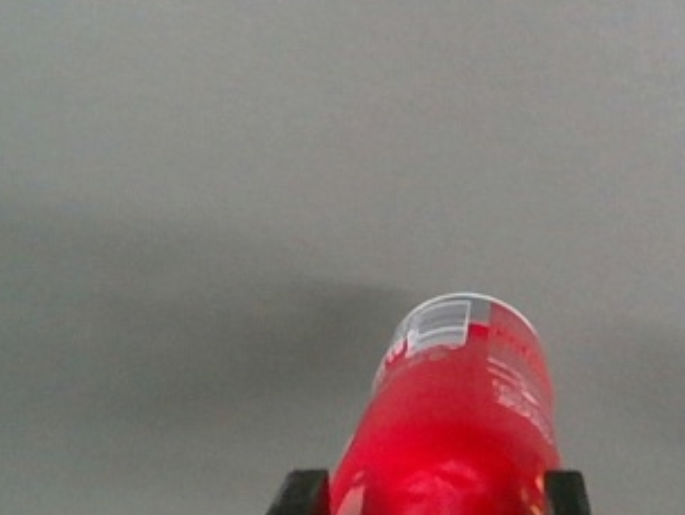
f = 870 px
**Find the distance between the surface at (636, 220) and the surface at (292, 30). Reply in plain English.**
roughly 182 millimeters

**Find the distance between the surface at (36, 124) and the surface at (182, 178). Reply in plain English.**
roughly 72 millimeters

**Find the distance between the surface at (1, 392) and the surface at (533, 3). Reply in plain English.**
roughly 321 millimeters

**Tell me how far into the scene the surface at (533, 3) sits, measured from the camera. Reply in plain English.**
Somewhere near 377 millimeters.

